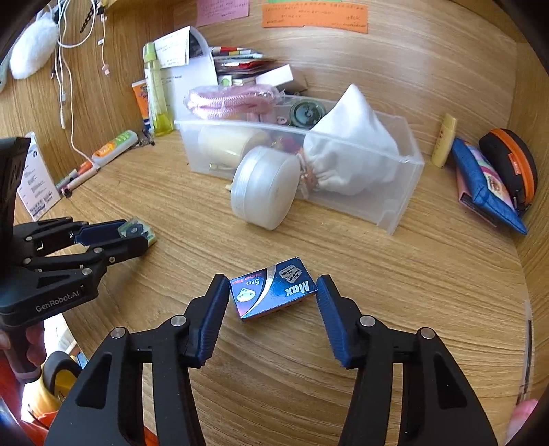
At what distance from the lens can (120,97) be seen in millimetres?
312

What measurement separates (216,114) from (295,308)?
20.1 centimetres

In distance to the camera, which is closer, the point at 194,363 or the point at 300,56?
the point at 194,363

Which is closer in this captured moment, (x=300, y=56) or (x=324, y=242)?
(x=324, y=242)

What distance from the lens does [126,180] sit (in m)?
0.26

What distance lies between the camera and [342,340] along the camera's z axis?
0.07m

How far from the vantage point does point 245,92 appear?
0.766 ft

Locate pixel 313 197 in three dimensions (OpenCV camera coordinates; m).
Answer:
(0.041, -0.029, 0.199)

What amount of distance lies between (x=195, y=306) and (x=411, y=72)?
1.443ft

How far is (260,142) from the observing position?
18.2 cm

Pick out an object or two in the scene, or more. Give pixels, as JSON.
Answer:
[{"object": "orange-rimmed case", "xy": [511, 164]}, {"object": "blue pouch", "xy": [487, 185]}]

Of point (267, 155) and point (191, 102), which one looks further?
point (191, 102)

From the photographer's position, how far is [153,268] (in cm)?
15.2

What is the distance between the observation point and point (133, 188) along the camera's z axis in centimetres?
23.9

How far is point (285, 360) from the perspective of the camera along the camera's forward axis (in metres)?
0.11

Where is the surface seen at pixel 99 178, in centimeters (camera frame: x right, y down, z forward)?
(-29.9, -8.6, 27.1)

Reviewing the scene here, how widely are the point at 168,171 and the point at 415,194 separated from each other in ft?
1.09

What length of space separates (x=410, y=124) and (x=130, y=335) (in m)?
0.46
